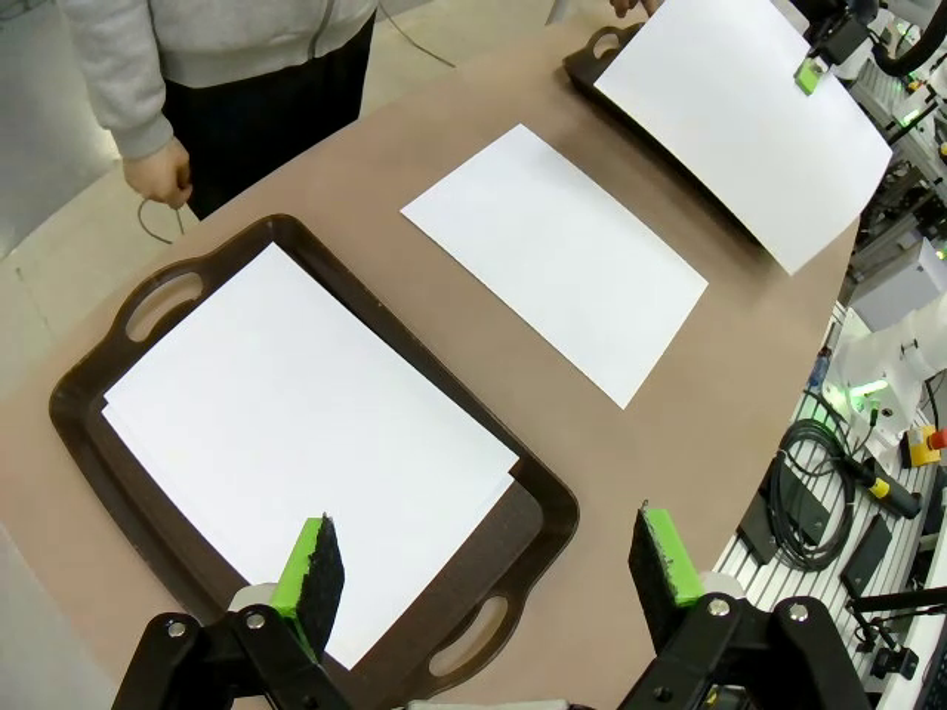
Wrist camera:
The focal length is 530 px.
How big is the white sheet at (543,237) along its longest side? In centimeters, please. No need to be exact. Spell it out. twenty-nine centimetres
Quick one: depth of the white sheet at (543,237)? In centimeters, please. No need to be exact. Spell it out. fifty-five centimetres
